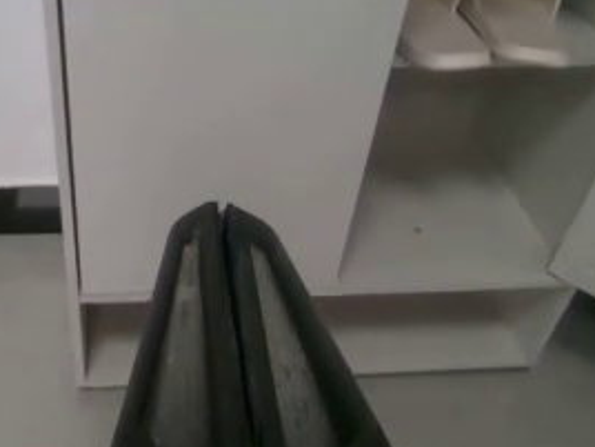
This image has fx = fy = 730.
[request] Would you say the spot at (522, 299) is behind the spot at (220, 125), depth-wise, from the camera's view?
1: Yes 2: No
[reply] 1
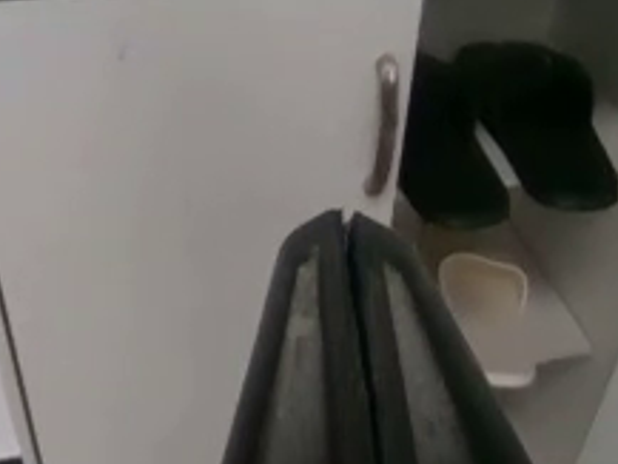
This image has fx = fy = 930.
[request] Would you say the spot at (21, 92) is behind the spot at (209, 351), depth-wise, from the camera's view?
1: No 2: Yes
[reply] 1
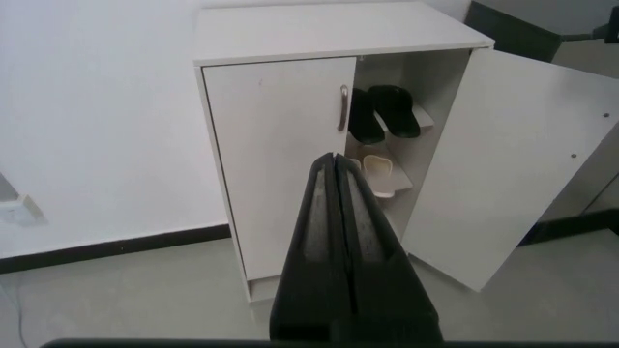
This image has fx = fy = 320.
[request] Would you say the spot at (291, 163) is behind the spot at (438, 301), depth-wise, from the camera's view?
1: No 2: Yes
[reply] 1
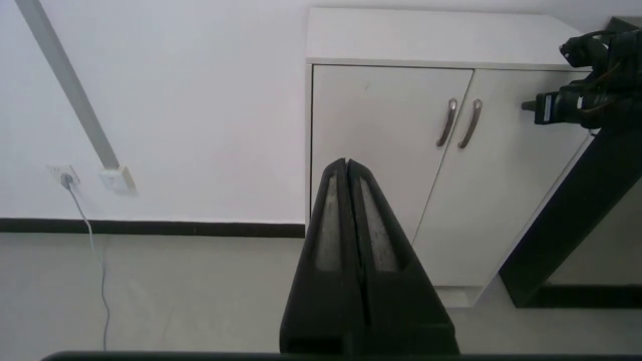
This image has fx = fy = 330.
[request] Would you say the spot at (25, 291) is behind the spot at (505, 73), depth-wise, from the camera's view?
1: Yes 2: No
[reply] 1
